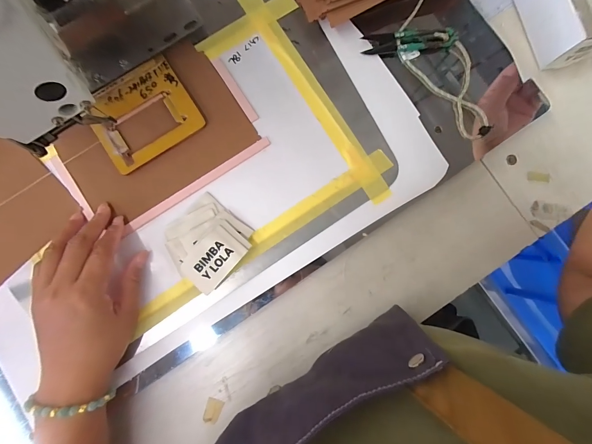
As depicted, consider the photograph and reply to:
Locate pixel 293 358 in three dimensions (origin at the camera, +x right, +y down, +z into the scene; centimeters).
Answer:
(-0.3, 15.0, 30.2)

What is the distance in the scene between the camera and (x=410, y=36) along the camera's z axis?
1.013 ft

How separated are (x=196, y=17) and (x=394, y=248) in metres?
0.330

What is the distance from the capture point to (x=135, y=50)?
0.294m

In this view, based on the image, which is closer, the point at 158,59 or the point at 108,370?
the point at 108,370

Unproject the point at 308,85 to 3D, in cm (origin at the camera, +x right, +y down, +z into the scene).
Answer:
(1.4, -15.1, 30.4)

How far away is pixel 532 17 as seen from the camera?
1.032 ft

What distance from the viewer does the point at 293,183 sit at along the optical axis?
299mm

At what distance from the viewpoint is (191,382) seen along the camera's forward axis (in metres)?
0.298

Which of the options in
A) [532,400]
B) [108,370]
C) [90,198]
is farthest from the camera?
[90,198]

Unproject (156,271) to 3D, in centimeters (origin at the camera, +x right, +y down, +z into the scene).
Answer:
(-14.6, 5.2, 28.8)

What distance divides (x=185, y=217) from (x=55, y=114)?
128 millimetres

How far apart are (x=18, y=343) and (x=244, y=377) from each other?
0.908 ft

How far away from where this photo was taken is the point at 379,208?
0.293m

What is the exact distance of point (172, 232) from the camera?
28.9cm

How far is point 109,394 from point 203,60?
1.158 feet

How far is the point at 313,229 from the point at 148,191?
7.17 inches

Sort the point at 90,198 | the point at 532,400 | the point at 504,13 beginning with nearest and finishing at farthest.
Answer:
the point at 532,400, the point at 90,198, the point at 504,13

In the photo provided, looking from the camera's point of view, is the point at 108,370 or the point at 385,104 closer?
the point at 108,370

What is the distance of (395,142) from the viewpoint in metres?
0.300

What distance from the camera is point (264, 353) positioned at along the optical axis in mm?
303

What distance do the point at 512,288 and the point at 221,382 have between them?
55.6 cm

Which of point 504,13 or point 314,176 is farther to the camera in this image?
point 504,13
